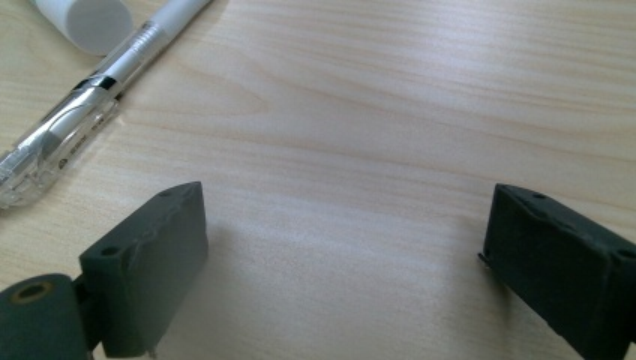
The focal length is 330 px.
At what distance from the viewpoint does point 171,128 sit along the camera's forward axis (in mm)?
122

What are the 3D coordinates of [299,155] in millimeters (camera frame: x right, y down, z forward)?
(-6, -9, 117)

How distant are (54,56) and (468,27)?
184mm

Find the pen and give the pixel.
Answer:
(98, 90)

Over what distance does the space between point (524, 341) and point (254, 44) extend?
145mm

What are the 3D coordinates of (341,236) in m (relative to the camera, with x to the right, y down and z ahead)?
(0.007, 0.018, 0.103)

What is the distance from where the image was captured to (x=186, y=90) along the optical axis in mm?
131

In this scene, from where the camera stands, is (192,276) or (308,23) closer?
(192,276)

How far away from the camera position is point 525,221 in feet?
0.239

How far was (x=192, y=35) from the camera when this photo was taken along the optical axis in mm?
146

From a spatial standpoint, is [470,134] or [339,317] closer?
[339,317]

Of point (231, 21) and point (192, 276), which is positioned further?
point (231, 21)

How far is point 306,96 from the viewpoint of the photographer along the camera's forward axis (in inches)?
5.09

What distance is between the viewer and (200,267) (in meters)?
0.095

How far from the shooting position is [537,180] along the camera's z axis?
0.112m

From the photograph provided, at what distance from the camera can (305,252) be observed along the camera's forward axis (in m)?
0.100

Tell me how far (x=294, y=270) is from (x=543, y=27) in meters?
0.157

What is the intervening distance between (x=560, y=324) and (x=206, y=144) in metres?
0.113
